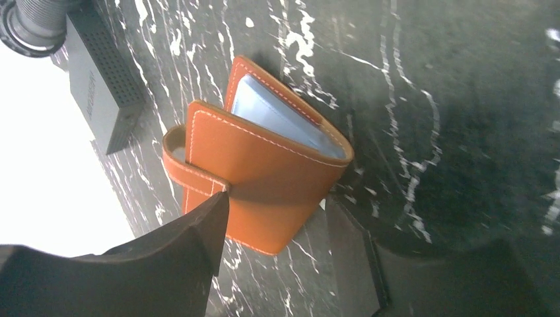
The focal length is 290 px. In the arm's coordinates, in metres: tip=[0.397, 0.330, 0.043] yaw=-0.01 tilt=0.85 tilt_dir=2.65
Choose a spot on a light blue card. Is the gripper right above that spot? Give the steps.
Light blue card: pixel (277, 115)
Where the gripper would land: (265, 195)
Offset right in the image ~ 0.001 m
Offset up in the image ~ 0.042 m
Image right, in the arm's axes = (cos(yaw), sin(yaw)) = (cos(-0.01), sin(-0.01)) = (1.000, -0.010)
Image up, in the arm's axes = (-sin(yaw), cos(yaw)) = (0.010, 1.000)
Move = offset right * image right + offset up * image up = 0.001 * (1.000, -0.010) + 0.042 * (0.010, 1.000) = (0.001, 0.042) m
New position = tip + move = (0.397, 0.330) + (0.001, 0.042) = (0.398, 0.372) m
Length of the move = sqrt(0.001**2 + 0.042**2) = 0.042 m
Lined up (within 0.02 m)? 0.042 >= 0.02, so no
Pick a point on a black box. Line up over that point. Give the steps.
Black box: pixel (100, 79)
Where the gripper would land: (265, 195)
Offset right in the image ~ -0.224 m
Offset up in the image ~ 0.024 m
Image right, in the arm's axes = (cos(yaw), sin(yaw)) = (cos(-0.01), sin(-0.01)) = (1.000, -0.010)
Image up, in the arm's axes = (-sin(yaw), cos(yaw)) = (0.010, 1.000)
Move = offset right * image right + offset up * image up = -0.224 * (1.000, -0.010) + 0.024 * (0.010, 1.000) = (-0.224, 0.026) m
New position = tip + move = (0.397, 0.330) + (-0.224, 0.026) = (0.173, 0.356) m
Length of the move = sqrt((-0.224)**2 + 0.026**2) = 0.226 m
Lined up already (within 0.02 m)? 0.226 >= 0.02, so no
